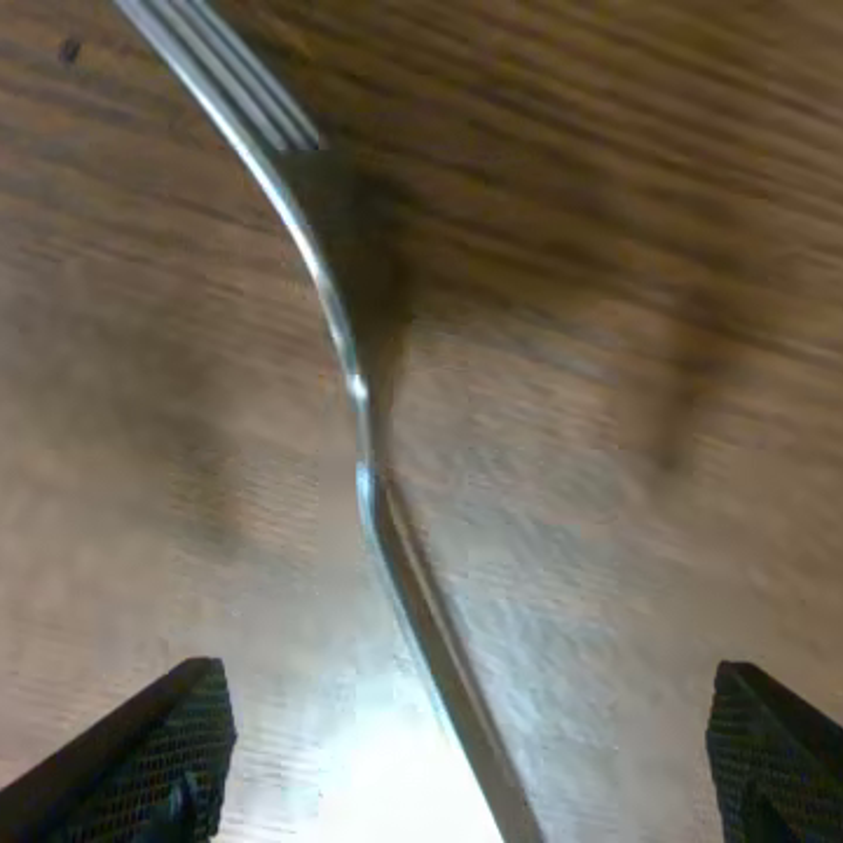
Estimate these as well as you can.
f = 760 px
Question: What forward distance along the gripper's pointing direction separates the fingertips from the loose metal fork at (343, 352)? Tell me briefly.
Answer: Estimated 2.9 centimetres.

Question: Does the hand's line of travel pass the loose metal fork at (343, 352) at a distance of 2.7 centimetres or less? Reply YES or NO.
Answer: NO.

